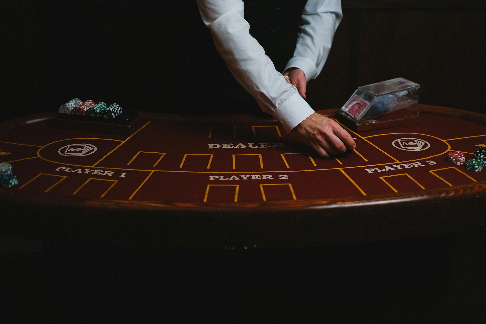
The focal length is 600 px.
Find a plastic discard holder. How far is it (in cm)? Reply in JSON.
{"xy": [382, 100], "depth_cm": 163.4}
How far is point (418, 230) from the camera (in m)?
1.239
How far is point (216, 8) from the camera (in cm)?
145.1
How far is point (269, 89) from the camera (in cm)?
148.1
